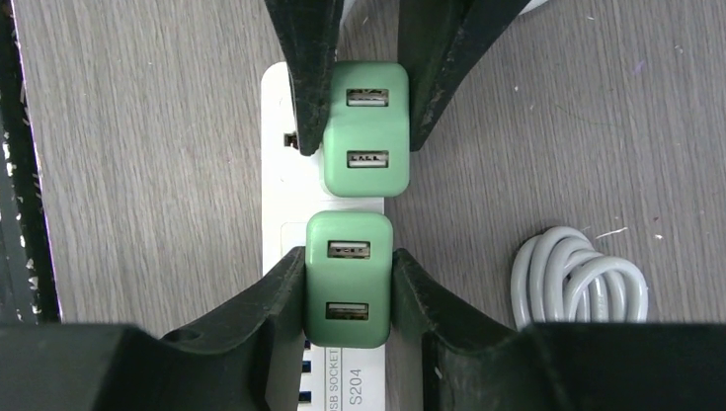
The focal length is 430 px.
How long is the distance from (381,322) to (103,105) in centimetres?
16.1

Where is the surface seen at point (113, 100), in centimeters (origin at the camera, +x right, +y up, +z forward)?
(-11.4, 4.8, 19.1)

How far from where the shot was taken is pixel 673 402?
0.099ft

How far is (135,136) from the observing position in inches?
7.56

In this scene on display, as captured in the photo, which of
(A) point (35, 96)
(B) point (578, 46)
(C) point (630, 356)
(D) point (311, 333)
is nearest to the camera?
(C) point (630, 356)

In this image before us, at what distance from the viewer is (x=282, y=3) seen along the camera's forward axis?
0.08 metres

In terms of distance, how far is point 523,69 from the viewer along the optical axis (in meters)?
0.21

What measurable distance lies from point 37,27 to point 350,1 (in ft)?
0.47

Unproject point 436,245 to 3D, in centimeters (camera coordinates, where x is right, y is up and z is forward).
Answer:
(3.5, -1.9, 20.5)

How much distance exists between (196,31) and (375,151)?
0.12m

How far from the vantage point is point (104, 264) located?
19.2 cm

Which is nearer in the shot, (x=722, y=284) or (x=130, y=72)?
(x=130, y=72)

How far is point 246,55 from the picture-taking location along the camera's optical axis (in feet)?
0.64

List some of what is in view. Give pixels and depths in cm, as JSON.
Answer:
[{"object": "strip", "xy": [282, 190], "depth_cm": 16.0}]

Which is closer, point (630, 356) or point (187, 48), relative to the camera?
point (630, 356)

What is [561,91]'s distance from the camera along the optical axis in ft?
0.68

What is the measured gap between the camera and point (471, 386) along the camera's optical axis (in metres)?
0.05

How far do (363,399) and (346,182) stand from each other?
0.09 metres
